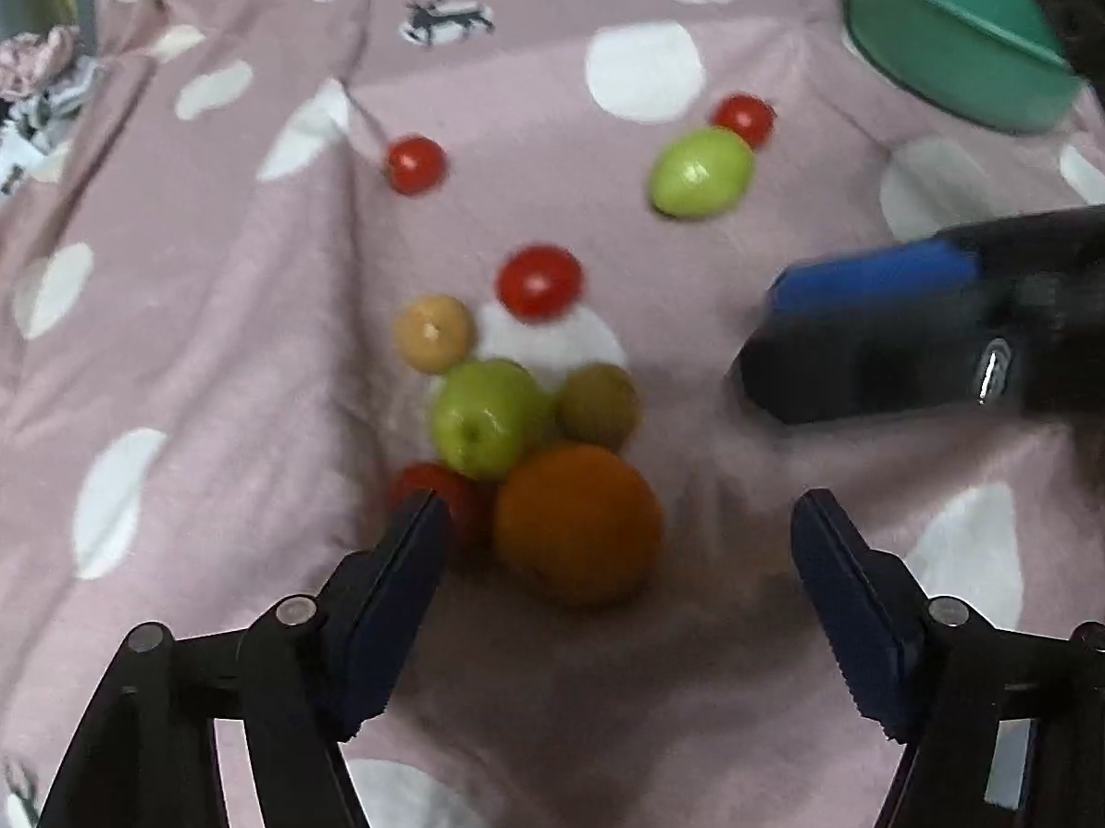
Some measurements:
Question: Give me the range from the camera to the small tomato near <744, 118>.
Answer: It's about 25.1 cm away.

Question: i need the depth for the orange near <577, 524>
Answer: It's about 12.5 cm away.

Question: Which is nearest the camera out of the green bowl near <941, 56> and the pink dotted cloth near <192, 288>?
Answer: Pretty sure it's the pink dotted cloth.

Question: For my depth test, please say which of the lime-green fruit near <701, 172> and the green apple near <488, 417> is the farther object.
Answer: The lime-green fruit is further away.

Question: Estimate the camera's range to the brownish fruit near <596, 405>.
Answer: Close to 16.2 cm.

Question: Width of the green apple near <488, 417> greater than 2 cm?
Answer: yes

